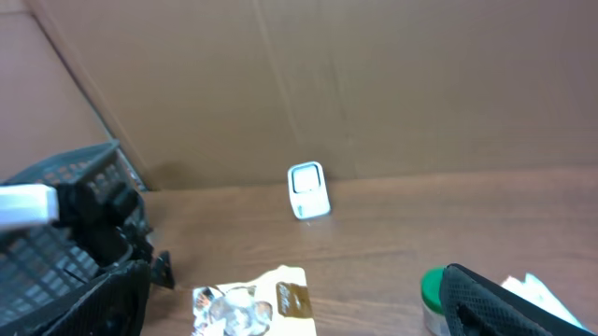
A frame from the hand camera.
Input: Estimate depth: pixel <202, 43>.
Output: About 30 in.
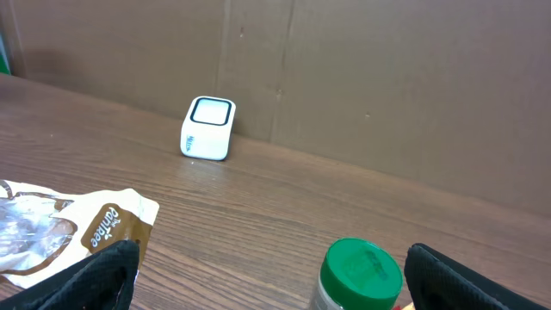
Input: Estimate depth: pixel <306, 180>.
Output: About 21 in.
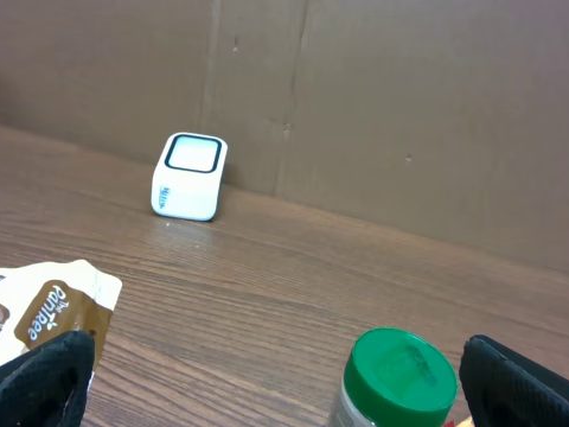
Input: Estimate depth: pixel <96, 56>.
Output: About 26 in.
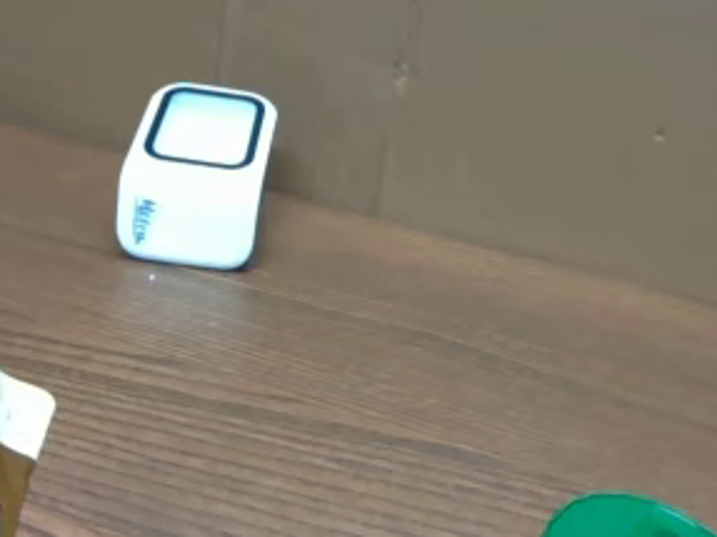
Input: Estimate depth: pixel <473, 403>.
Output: About 18 in.
